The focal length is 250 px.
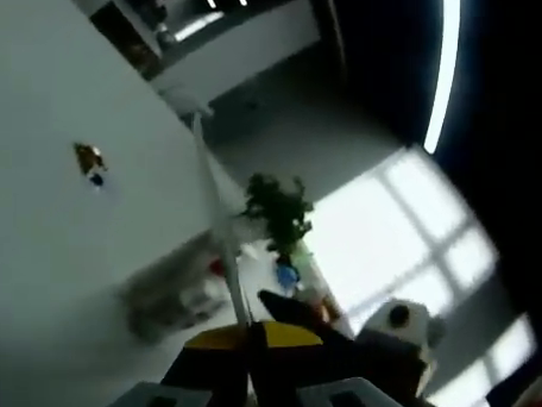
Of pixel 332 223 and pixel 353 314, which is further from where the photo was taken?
pixel 332 223

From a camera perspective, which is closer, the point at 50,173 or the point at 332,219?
the point at 50,173

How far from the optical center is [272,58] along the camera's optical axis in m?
2.87

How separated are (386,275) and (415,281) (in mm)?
316

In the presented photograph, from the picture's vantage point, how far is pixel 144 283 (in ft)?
0.86

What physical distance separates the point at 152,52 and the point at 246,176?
1.82 meters

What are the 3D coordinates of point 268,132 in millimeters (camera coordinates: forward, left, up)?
(3283, 30, 941)

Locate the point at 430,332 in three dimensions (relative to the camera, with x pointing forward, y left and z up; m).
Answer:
(0.205, -0.176, -0.135)

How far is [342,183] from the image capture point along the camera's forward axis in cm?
276.1

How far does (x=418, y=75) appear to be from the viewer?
2.25 m

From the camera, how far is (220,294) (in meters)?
0.26

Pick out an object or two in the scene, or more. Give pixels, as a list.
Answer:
- sachet (220, 224)

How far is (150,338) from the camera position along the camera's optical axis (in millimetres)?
266

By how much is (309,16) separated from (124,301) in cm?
342.5

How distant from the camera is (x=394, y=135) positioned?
9.239 feet

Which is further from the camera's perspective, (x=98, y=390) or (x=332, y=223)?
(x=332, y=223)

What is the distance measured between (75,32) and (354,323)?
109.09 inches

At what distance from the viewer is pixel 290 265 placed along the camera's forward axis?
1.48 m
